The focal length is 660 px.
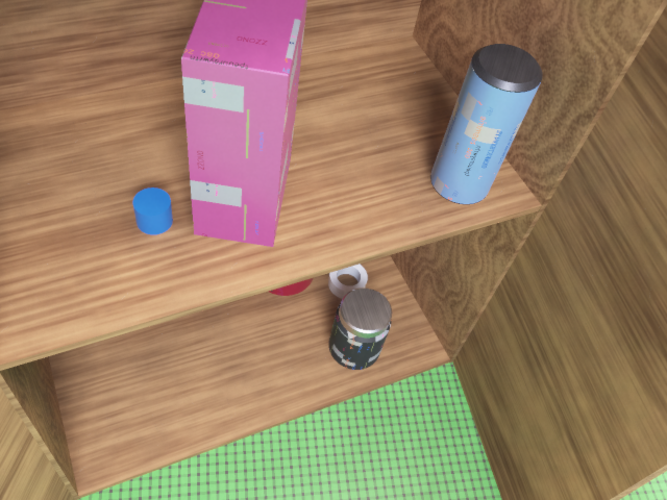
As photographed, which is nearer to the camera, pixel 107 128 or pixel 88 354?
pixel 107 128

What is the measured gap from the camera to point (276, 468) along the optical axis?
73.5 centimetres

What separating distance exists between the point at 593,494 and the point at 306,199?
1.152 feet

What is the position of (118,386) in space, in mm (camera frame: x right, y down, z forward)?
(-248, 158, 759)

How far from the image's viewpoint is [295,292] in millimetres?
852

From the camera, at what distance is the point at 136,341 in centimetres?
79.6

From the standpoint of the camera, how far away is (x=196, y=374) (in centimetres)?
78.0

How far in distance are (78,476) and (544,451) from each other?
0.478 m

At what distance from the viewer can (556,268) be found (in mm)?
588

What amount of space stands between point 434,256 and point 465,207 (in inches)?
9.00

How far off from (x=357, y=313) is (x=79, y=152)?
34.3 centimetres

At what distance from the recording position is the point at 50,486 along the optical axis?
23.79 inches

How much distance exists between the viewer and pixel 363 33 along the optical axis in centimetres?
68.5

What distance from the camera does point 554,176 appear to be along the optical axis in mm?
566

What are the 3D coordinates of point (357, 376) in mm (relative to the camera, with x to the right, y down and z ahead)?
(30, 154, 805)

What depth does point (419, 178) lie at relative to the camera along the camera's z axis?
593 mm

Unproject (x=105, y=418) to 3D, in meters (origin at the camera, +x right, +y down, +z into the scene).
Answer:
(-0.255, 0.188, 0.736)

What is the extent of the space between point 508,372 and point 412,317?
0.191 meters

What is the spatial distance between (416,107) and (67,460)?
19.72 inches
